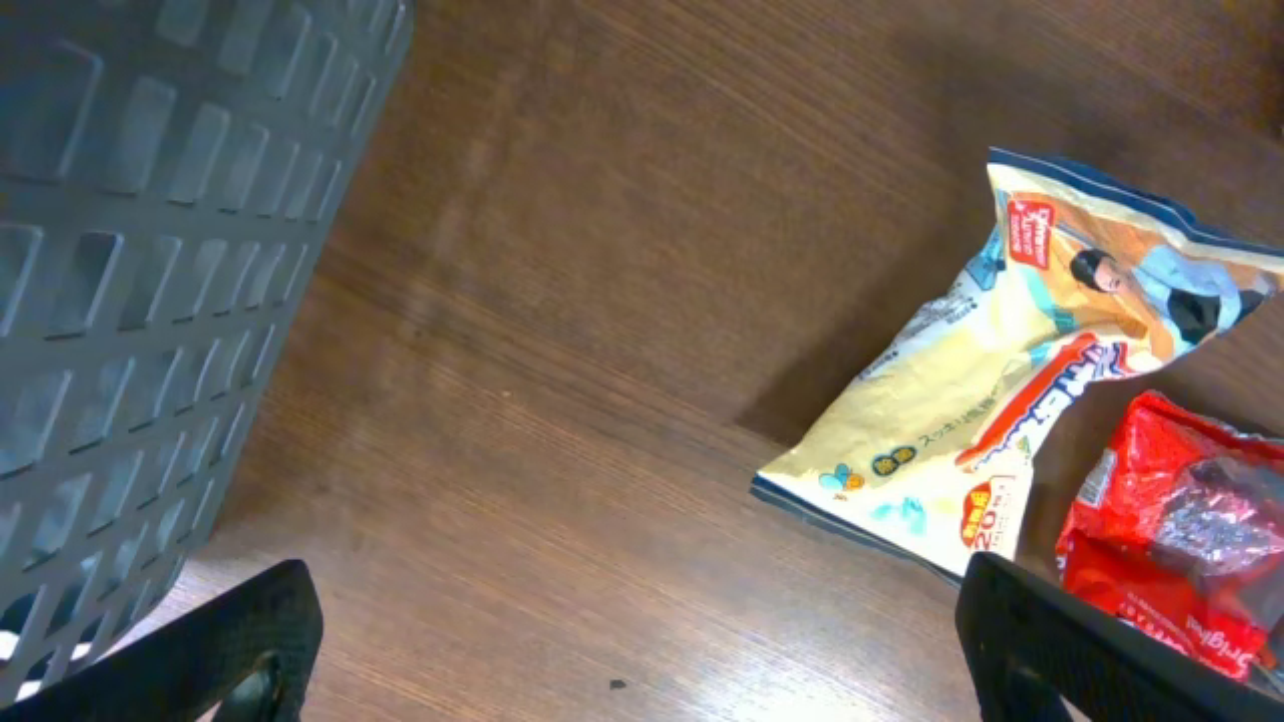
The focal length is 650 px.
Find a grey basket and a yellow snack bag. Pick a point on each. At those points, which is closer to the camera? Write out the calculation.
Grey basket: pixel (141, 263), depth ≈ 16.4 cm
Yellow snack bag: pixel (1004, 392), depth ≈ 27.0 cm
Depths: 16.4 < 27.0
Closer to the camera: grey basket
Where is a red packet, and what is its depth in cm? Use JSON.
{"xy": [1184, 526], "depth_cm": 29.6}
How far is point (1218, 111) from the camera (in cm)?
31.2
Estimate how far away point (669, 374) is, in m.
0.32
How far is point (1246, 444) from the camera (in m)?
0.30
